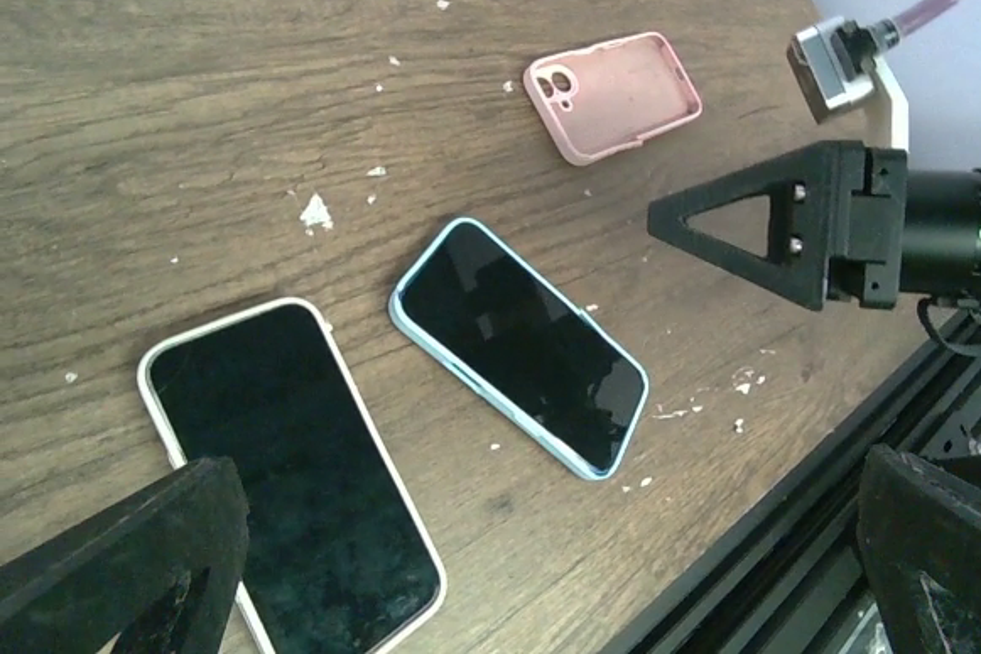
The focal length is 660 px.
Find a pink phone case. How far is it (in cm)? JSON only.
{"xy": [613, 95], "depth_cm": 47.7}
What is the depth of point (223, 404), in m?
0.27
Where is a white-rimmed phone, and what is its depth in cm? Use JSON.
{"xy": [470, 303], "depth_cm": 34.5}
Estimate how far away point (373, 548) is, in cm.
27.7
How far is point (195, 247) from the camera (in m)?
0.29
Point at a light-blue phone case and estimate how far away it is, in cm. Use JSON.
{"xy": [407, 325], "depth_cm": 32.1}
